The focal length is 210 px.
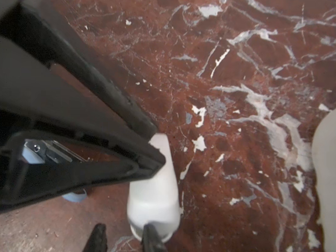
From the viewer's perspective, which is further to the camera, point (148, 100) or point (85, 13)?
point (85, 13)

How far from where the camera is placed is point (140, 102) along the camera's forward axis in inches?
6.67

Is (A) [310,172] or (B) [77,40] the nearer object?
(B) [77,40]

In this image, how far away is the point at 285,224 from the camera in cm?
15.2

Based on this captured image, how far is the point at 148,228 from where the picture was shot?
8.9 cm

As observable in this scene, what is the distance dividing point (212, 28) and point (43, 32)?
0.544ft

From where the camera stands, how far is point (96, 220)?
0.138 m

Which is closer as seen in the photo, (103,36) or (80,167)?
(80,167)

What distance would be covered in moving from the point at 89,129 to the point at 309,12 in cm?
23.2

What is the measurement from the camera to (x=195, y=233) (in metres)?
0.143

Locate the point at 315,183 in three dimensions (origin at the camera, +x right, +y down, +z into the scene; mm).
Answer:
(93, 35, 163)

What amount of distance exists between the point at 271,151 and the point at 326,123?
3.4 centimetres

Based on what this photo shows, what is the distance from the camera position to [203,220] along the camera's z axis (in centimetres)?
14.6

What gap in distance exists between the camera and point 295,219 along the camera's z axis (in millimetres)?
154

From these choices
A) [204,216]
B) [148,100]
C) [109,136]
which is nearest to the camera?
[109,136]

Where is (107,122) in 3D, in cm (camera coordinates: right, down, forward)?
(-2.1, -0.1, 6.9)

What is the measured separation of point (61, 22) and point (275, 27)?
0.192 meters

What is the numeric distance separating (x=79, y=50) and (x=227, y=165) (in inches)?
4.92

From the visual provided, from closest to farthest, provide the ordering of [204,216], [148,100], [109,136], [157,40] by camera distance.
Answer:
[109,136] < [204,216] < [148,100] < [157,40]

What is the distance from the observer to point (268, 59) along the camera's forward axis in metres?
0.193

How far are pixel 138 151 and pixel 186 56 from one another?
128 millimetres

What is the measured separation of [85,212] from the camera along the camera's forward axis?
13.8cm

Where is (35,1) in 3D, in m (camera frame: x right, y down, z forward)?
(-0.050, -0.044, 0.067)
